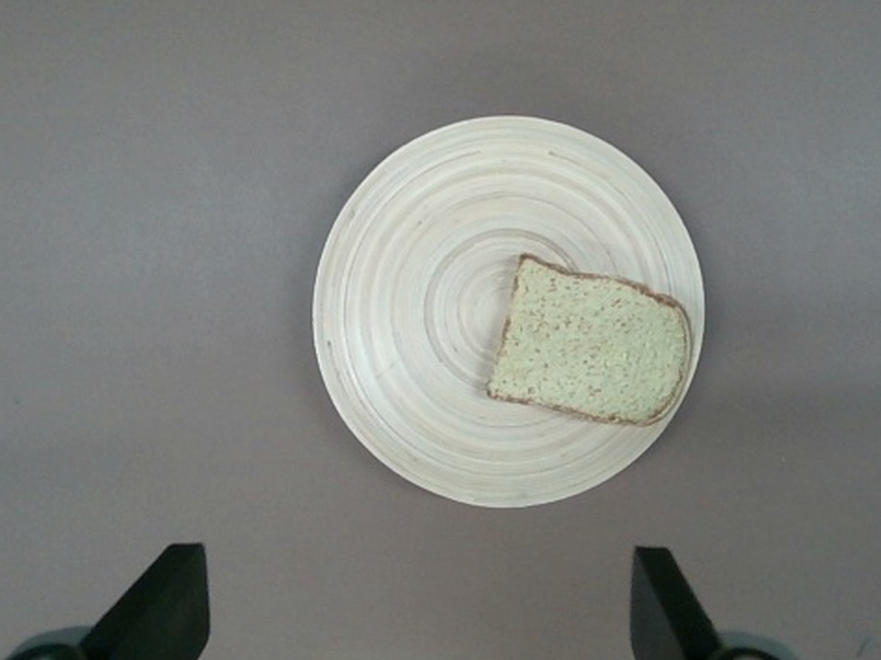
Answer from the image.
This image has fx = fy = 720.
(1) In mm, how far is the bread from the fingertips along x, y and z, given camera axes x right, y down, z forward? Positive values mean it lies in that axis's positive direction from the fingertips.
Solution: (109, -41, 391)
